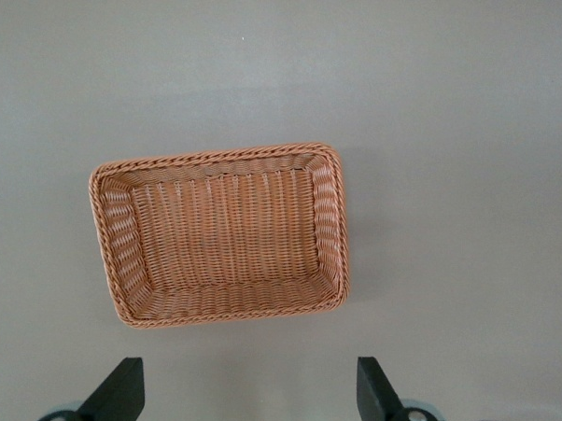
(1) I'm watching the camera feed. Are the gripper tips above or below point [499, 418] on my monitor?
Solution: In the photo, the gripper tips are above point [499, 418].
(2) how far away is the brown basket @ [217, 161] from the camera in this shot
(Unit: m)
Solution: In camera coordinates, the brown basket @ [217, 161] has a depth of 0.485 m.
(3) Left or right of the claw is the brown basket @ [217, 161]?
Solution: To reach the brown basket @ [217, 161], the hand has to go left.
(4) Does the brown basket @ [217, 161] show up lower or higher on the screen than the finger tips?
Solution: The brown basket @ [217, 161] is higher in the image.
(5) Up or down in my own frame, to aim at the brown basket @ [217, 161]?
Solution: Aiming the end effector at the brown basket @ [217, 161] requires, in the camera image, a move up.
